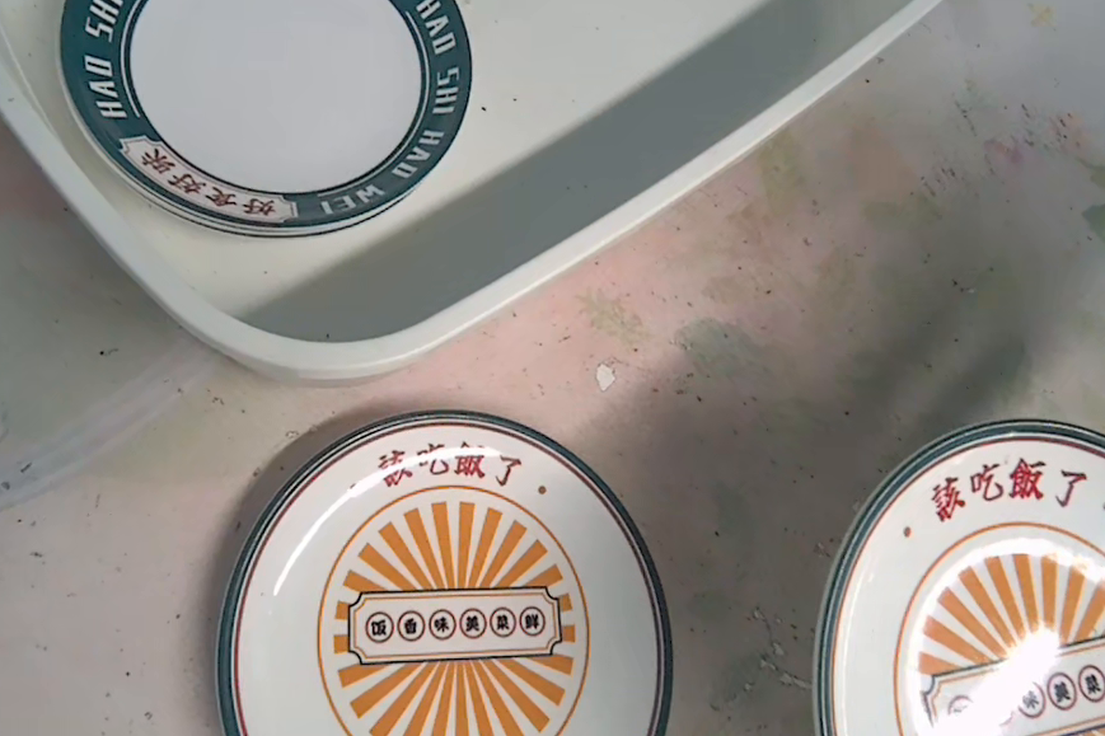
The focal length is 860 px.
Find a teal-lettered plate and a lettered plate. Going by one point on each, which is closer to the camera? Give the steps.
Teal-lettered plate: at (263, 55), depth ≈ 40.0 cm
Lettered plate: at (1059, 690), depth ≈ 29.0 cm
Depths: 29.0 < 40.0
Closer to the camera: lettered plate
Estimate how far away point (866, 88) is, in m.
0.508
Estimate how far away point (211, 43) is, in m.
0.394
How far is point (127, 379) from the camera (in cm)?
35.7
